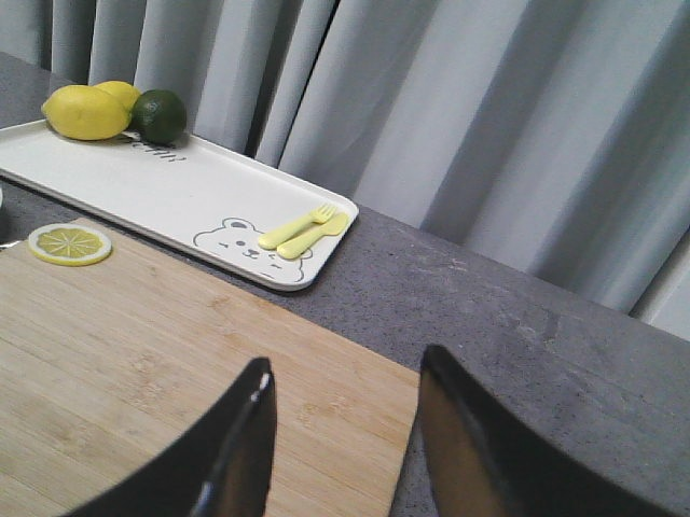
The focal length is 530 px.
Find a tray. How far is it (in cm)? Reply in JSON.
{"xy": [197, 196], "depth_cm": 60.1}
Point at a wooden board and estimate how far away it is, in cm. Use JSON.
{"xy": [121, 347], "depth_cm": 34.8}
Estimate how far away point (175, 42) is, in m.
0.77
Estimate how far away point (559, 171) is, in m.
0.68
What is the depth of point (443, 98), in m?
0.69
